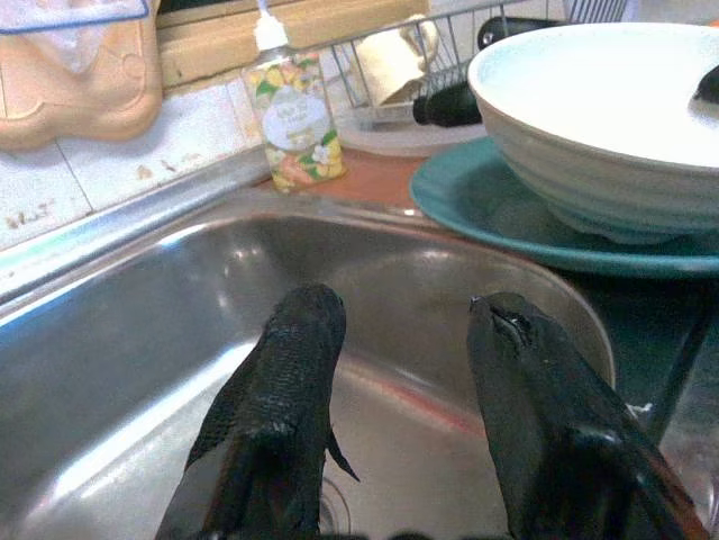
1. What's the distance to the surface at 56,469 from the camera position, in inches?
14.4in.
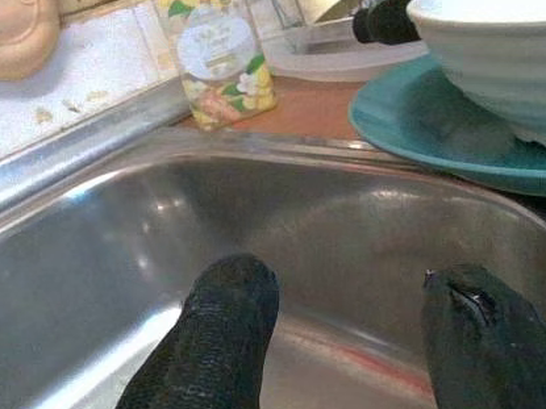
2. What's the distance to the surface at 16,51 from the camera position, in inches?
17.9in.
